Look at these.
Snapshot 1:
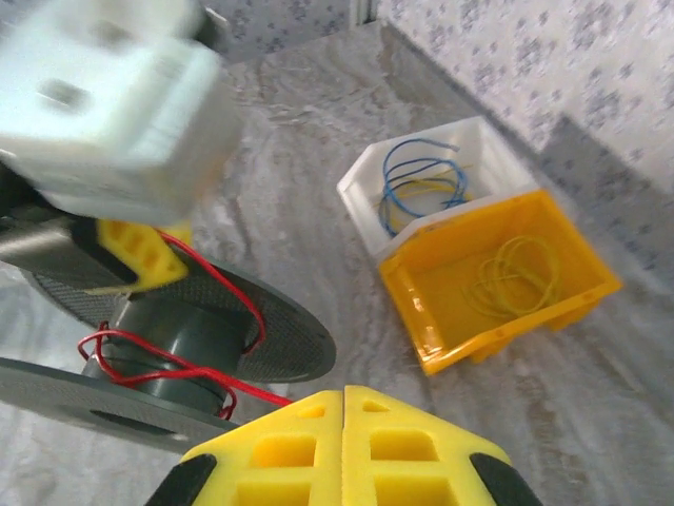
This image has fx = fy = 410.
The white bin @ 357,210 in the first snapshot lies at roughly 46.2 centimetres from the camera.
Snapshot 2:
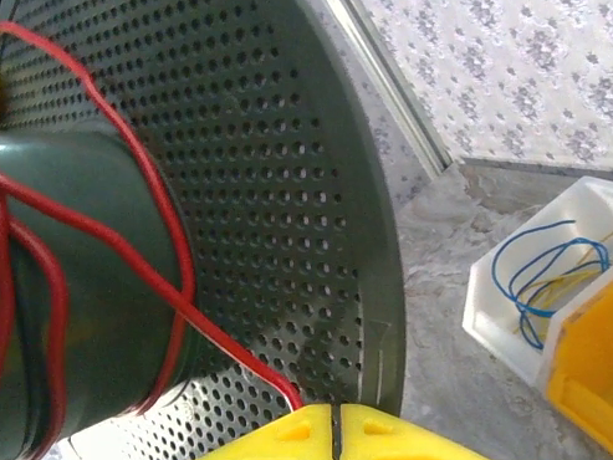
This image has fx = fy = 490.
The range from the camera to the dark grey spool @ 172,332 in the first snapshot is 21.2 centimetres.
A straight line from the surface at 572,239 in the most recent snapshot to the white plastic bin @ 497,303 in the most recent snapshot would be 9.3 centimetres long.
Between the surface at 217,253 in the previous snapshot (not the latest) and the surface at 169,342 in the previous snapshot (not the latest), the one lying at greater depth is the surface at 217,253 in the previous snapshot (not the latest).
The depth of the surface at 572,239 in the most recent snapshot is 44.6 centimetres.
